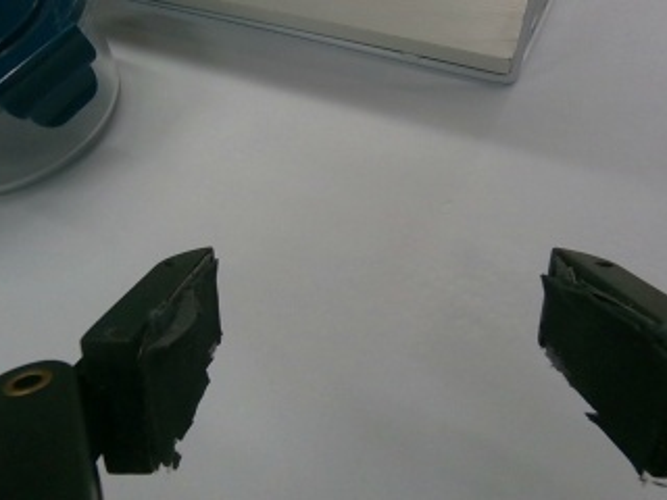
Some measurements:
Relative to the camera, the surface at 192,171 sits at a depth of 24.1 centimetres.
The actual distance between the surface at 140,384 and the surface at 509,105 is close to 23.0 centimetres.
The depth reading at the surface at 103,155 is 25.5 centimetres.
